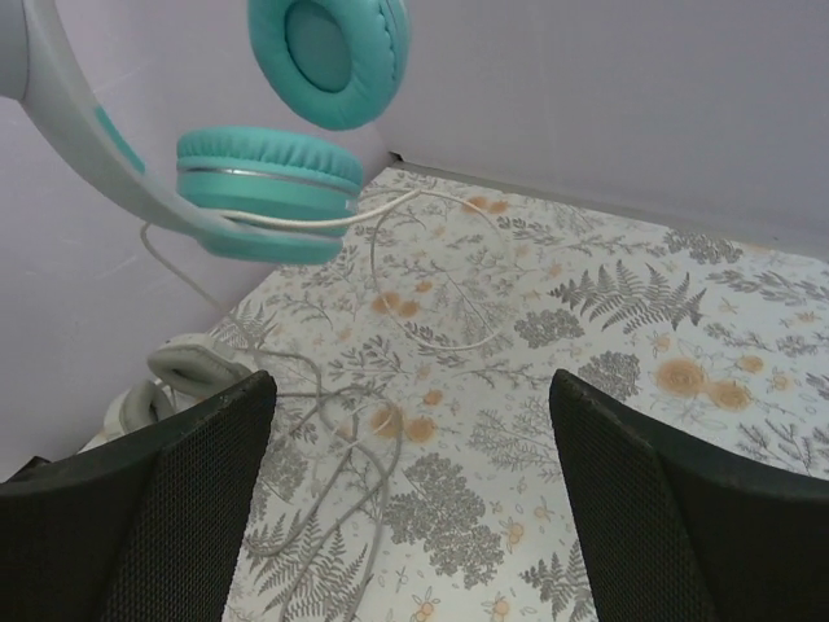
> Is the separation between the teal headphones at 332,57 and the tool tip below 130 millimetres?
No
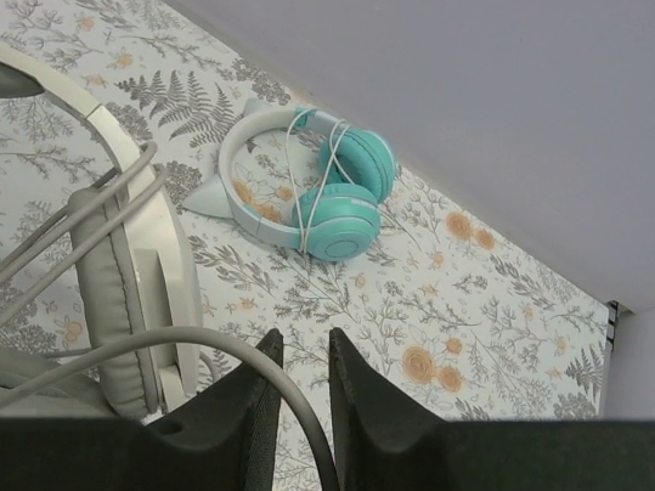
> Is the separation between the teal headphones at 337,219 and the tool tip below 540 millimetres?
Yes
